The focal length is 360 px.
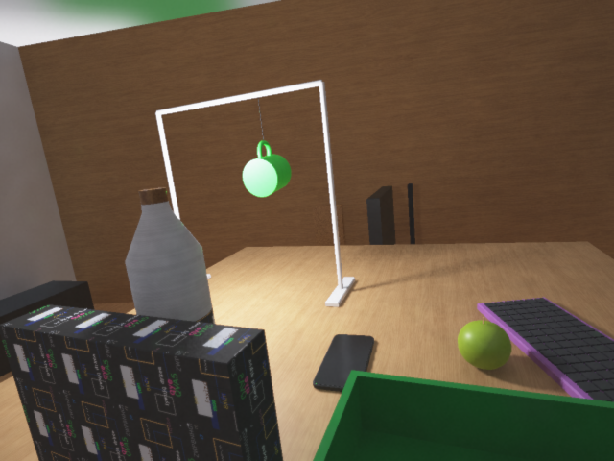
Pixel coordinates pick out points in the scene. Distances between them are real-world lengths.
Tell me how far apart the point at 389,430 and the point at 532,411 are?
15.2cm

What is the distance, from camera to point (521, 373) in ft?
1.67

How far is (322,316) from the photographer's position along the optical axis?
0.75m

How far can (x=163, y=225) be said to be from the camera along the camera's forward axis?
411mm

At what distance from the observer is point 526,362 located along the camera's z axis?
0.53 m

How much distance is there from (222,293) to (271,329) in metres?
0.28

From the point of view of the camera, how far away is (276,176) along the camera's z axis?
0.81 meters

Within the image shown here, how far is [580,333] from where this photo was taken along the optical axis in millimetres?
559

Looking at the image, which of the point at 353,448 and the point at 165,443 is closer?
the point at 165,443

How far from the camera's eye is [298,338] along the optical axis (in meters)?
0.67

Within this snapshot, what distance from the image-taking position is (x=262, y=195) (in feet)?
2.74

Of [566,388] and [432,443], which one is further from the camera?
[566,388]

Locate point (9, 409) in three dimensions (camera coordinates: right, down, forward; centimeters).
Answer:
(-45.6, 27.4, 55.5)

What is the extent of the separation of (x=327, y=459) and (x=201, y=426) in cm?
11.7

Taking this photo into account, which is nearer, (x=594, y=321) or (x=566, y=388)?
(x=566, y=388)

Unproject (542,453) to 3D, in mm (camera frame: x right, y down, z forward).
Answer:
(237, 225, 365)

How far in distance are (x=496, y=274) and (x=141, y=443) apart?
828 millimetres

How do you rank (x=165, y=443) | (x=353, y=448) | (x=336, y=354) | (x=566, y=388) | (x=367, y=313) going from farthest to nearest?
(x=367, y=313) > (x=336, y=354) > (x=566, y=388) > (x=353, y=448) > (x=165, y=443)

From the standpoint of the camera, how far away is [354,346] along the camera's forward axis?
611mm

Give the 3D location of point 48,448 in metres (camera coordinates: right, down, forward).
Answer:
(-0.279, 0.236, 0.391)

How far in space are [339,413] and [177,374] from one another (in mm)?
174

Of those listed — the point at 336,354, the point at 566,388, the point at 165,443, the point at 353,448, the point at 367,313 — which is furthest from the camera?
the point at 367,313

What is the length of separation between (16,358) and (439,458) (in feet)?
1.49
